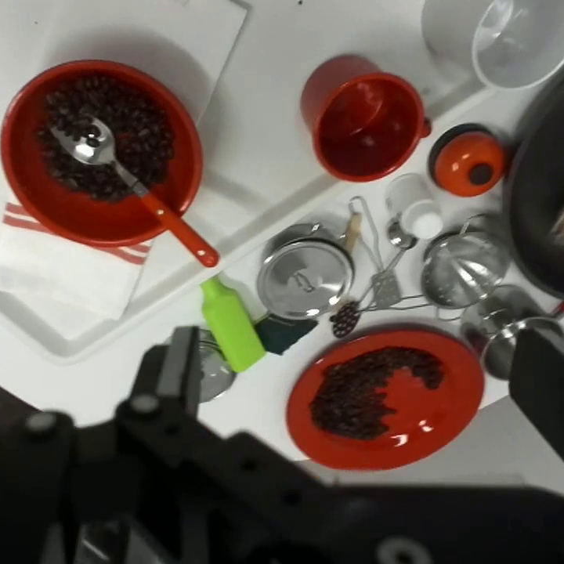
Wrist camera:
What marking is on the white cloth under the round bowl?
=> Red stripes
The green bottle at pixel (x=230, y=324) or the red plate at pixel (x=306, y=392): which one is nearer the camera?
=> the green bottle
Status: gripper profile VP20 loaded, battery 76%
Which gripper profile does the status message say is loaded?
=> VP20
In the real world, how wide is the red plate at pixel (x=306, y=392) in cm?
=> 23.8 centimetres
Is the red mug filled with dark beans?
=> No, the red mug looks empty.
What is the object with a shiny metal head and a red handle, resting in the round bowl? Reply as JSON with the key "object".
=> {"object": "spoon"}
